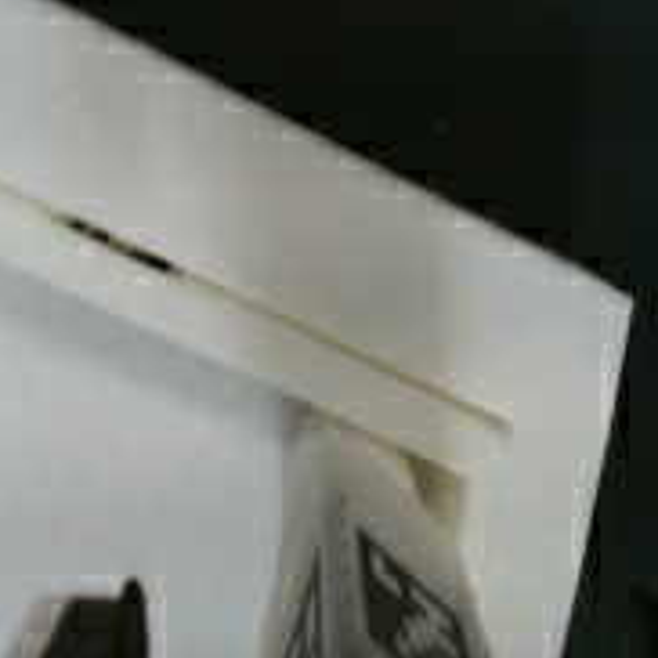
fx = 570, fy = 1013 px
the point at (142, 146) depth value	110 mm
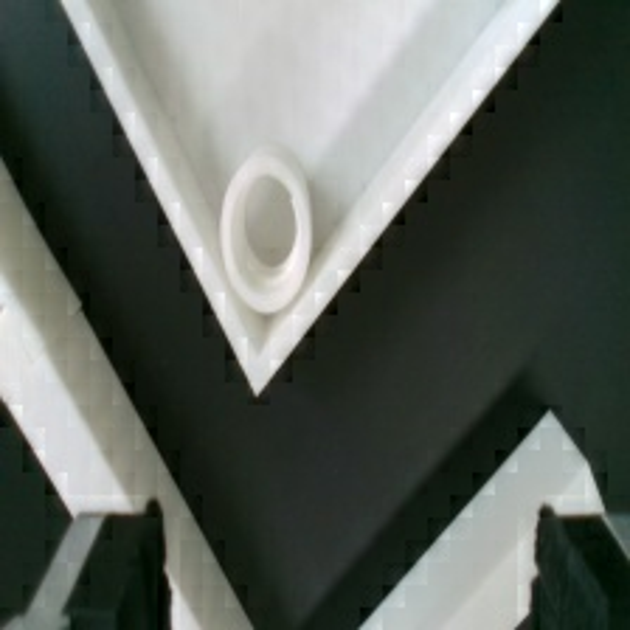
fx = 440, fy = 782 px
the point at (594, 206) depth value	194 mm
